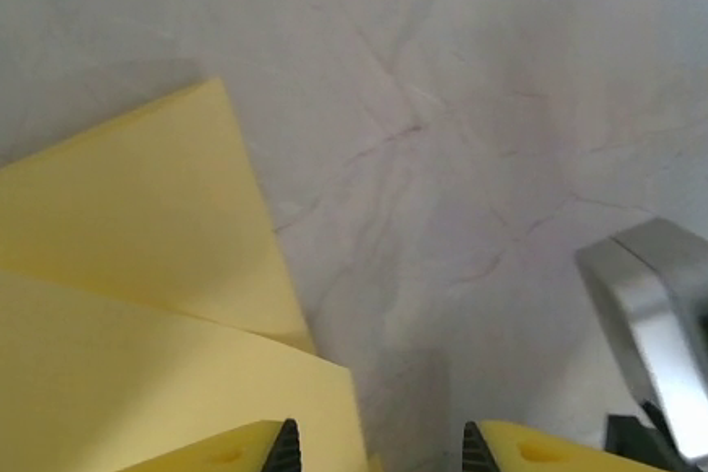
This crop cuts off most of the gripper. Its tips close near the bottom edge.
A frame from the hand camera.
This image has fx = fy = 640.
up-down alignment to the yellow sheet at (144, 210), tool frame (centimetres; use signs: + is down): -2.5
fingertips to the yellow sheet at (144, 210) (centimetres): 5.6
